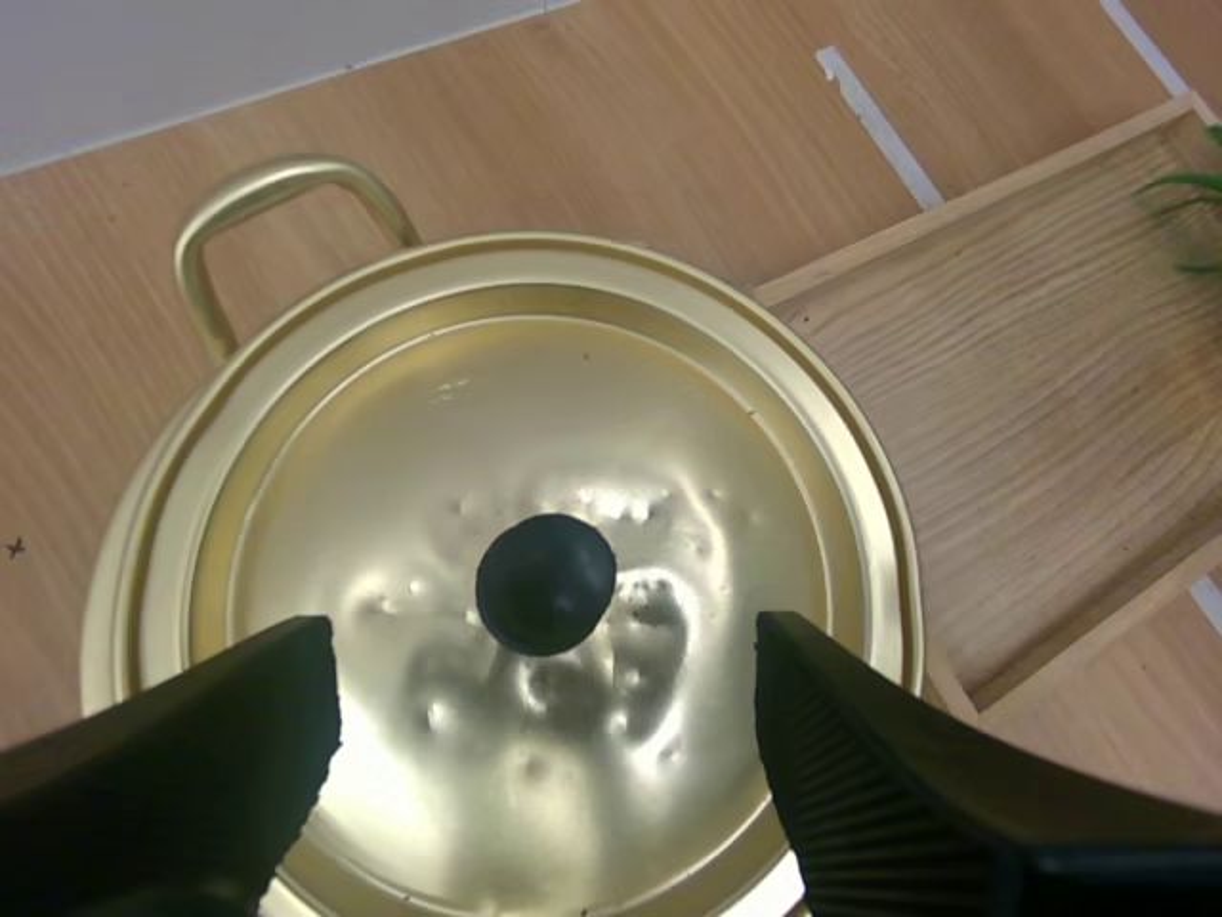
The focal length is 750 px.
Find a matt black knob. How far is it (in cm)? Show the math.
Location: (547, 581)
Edges: (476, 585), (615, 585)
Size in the image = 615 - 476 = 139 px
True size ≈ 2.7 cm
Distance = focal length · true size / size in the image = 750 · 2.7 / 139 = 14.6 cm
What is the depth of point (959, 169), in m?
0.32
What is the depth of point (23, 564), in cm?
20.8
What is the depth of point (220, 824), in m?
0.08
